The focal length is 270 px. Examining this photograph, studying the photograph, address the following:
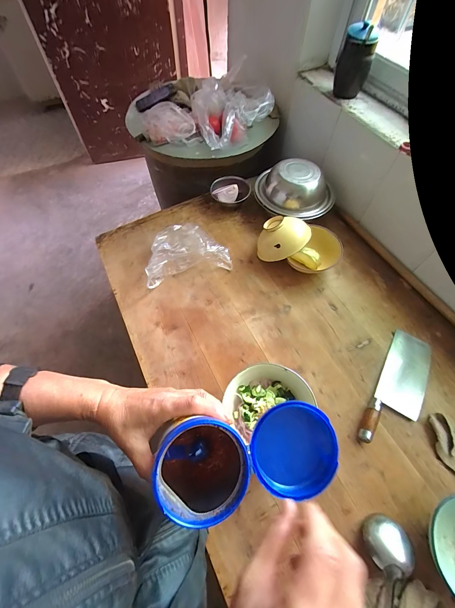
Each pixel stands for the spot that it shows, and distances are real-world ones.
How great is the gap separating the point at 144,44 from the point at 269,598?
2.760 m

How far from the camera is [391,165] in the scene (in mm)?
819

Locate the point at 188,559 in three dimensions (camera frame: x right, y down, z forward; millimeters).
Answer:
(-55, 359, 378)

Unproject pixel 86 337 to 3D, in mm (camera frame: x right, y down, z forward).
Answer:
(-781, 185, 1483)

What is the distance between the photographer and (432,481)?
1.977 ft

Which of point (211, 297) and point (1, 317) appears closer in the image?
point (211, 297)

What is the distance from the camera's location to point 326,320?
798 mm

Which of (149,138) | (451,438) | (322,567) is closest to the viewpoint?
(322,567)

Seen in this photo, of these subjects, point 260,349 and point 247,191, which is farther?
point 247,191

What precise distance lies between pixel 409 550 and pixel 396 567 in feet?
0.145

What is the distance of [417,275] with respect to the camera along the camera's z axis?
858mm

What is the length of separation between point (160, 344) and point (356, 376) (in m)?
0.541

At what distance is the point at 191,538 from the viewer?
16.08 inches

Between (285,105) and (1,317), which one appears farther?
(1,317)

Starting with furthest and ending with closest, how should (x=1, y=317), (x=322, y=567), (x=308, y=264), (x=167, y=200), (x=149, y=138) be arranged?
1. (x=1, y=317)
2. (x=167, y=200)
3. (x=149, y=138)
4. (x=308, y=264)
5. (x=322, y=567)

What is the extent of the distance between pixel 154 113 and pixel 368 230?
32.66 inches

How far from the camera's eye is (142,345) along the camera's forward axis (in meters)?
0.762

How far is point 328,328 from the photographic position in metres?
0.785

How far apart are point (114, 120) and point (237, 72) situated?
5.472ft

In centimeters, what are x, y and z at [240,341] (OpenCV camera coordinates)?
(3.7, 10.6, 75.9)

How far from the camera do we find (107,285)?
176.4cm

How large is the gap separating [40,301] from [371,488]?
76.98 inches

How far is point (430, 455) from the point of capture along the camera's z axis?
2.021ft
